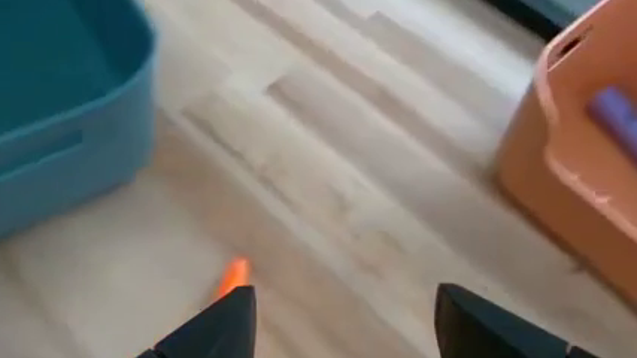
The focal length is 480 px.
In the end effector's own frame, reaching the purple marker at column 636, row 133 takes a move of 0.195 metres right, 0.002 metres up and 0.204 metres forward.
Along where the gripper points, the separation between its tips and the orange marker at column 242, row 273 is 0.127 metres.
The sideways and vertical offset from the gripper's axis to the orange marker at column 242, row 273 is 0.044 metres left and 0.056 metres down.
